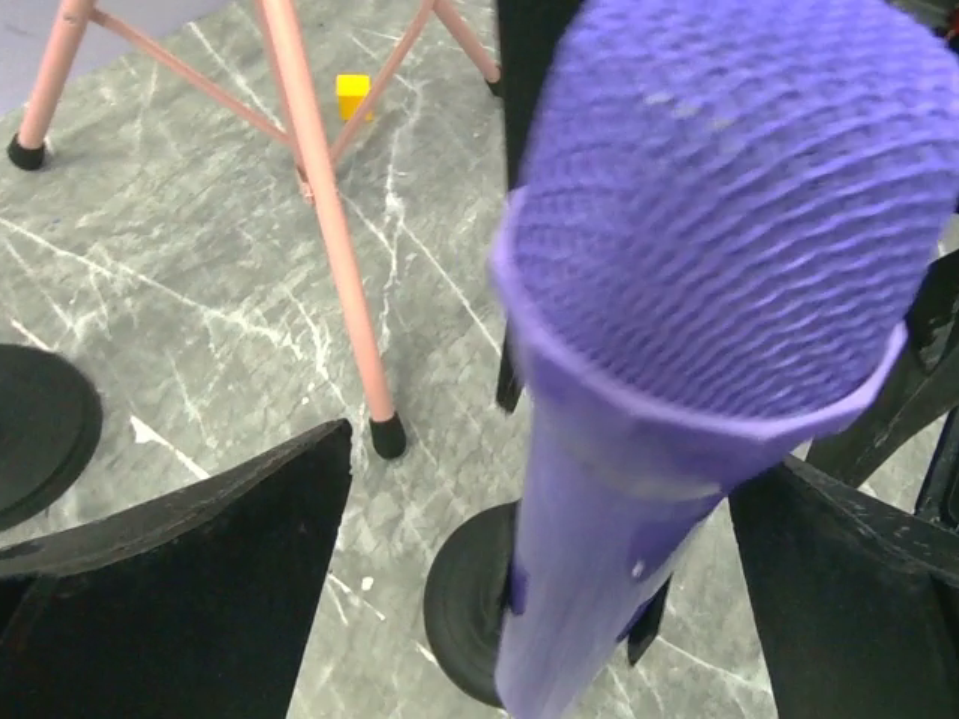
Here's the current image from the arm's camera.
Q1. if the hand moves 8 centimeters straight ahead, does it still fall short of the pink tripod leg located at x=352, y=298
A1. Yes

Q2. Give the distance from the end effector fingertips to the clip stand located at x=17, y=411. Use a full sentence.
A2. Right now, the clip stand located at x=17, y=411 is 36.5 centimeters from the gripper tips.

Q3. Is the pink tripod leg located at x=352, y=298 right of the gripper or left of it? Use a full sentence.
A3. Compared with the jaws, the pink tripod leg located at x=352, y=298 is off to the left.

